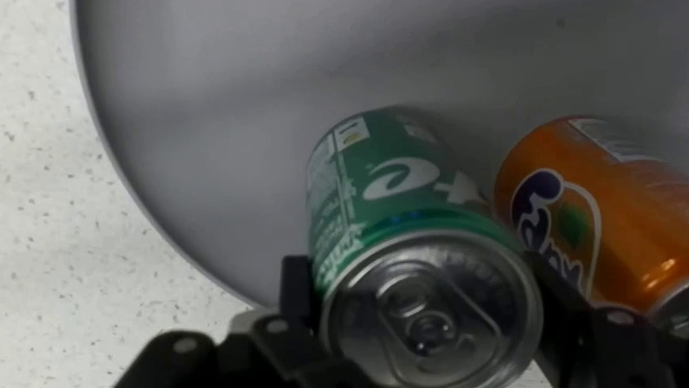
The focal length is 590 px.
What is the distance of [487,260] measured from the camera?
0.459 ft

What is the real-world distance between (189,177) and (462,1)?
0.12 m

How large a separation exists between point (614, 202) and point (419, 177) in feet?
0.22

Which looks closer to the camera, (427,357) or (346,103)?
(427,357)

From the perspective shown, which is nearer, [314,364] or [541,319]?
[314,364]

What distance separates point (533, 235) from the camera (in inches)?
8.49

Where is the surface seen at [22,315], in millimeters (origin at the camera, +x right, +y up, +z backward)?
(-150, -56, -261)

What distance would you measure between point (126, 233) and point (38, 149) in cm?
4.9

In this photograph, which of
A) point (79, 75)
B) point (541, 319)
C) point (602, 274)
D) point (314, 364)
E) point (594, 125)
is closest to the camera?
point (314, 364)

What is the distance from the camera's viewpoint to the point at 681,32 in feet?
0.77

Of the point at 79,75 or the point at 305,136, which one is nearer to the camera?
the point at 79,75

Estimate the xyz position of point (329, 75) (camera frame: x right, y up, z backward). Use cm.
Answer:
(-0.6, 4.5, -22.5)

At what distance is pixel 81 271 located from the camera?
0.25 m

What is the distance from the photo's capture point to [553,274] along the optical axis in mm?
152

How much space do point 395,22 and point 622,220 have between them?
10.4 centimetres

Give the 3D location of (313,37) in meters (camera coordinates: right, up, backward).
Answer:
(-0.012, 0.058, -0.219)

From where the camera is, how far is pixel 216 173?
0.770 feet

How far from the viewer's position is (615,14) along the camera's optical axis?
0.23 metres

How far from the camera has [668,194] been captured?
0.594 feet

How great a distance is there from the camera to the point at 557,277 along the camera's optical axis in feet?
0.49

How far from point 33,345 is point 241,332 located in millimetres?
196

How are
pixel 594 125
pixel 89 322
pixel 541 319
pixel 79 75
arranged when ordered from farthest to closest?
1. pixel 89 322
2. pixel 594 125
3. pixel 79 75
4. pixel 541 319

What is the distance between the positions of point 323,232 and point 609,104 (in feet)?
0.47
